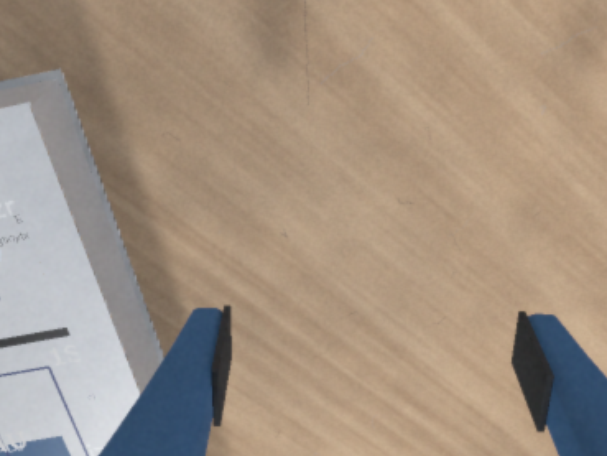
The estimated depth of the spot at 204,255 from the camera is 0.211 m.
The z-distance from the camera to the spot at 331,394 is 0.234 m.
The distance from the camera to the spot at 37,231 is 0.179 m.
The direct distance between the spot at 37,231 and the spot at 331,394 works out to 0.102 m.
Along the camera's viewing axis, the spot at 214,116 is 0.191 m out.
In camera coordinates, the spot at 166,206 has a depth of 0.204 m.
